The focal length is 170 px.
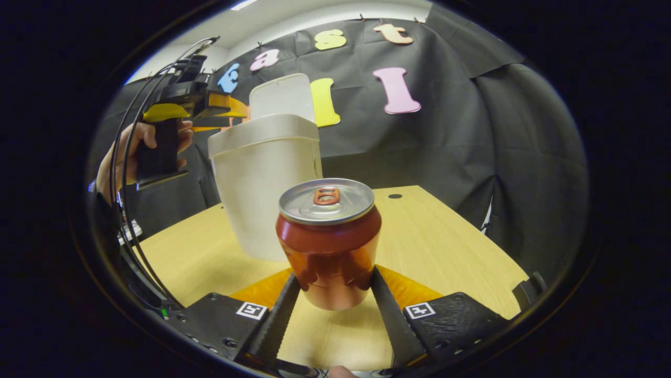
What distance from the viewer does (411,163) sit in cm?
68.9

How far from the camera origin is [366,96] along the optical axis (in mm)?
636

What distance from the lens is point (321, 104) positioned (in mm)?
698

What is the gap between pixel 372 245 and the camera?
8.6 centimetres

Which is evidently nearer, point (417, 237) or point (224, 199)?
point (224, 199)

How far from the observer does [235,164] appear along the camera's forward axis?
0.249 metres

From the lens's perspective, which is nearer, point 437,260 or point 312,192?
point 312,192

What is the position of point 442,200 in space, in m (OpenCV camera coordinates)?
(0.502, 0.027, 0.693)

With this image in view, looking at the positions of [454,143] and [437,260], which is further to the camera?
[454,143]

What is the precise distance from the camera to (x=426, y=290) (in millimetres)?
83

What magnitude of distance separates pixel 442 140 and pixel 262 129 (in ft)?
2.347

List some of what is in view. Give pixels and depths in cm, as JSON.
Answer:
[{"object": "red pop can", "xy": [327, 247], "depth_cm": 7.4}, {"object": "wooden table", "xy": [435, 236], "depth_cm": 31.4}, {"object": "bin", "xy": [264, 178], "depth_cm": 25.7}]

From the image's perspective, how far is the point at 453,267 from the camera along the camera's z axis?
208mm

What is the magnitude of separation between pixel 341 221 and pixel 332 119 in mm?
756

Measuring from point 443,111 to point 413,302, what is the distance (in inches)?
32.11

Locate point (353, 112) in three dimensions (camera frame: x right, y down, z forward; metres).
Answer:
(0.070, -0.425, 0.673)

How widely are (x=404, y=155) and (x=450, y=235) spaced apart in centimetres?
48.7

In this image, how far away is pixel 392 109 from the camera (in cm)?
61.0
